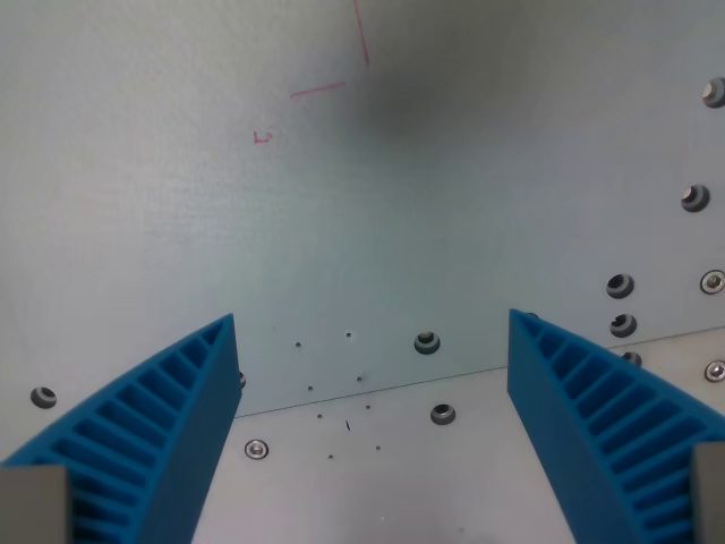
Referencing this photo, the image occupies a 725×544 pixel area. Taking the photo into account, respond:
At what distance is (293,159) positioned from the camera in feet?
1.390

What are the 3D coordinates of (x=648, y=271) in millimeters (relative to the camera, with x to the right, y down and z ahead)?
(185, -5, 453)

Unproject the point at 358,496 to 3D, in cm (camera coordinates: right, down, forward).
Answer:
(-0.6, 16.2, 51.1)

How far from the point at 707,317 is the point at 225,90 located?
0.347 meters

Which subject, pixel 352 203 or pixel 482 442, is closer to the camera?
pixel 352 203

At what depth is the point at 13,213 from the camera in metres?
0.436

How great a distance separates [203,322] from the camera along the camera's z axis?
1.517ft

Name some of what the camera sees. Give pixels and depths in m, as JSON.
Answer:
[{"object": "pale grey-green table plate", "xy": [340, 227], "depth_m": 0.439}]

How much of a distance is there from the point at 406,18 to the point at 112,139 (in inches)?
7.48

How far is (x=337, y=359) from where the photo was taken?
0.472 metres

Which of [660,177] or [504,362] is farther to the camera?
[504,362]

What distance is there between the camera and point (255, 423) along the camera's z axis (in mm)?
490

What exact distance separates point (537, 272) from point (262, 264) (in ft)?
0.594

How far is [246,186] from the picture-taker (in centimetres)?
43.0

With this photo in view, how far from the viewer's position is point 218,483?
0.506 meters

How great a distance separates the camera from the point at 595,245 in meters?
0.446

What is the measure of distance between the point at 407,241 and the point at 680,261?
0.587 feet
